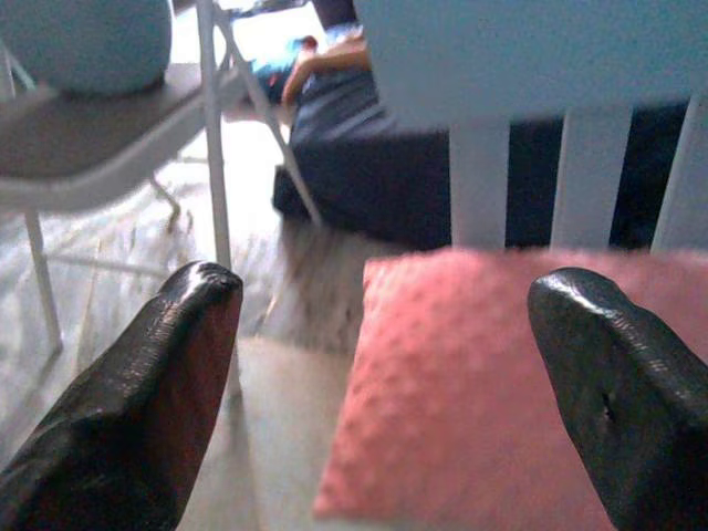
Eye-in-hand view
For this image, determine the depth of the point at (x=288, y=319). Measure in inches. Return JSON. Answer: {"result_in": 31.8}
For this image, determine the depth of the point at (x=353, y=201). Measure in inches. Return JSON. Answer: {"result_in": 33.4}
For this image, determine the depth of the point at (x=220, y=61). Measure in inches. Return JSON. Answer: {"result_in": 24.5}
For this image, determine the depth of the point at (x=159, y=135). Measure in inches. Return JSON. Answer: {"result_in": 21.4}
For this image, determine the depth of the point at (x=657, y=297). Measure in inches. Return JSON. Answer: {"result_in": 12.0}
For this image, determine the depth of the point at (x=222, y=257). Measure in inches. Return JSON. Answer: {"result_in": 25.6}
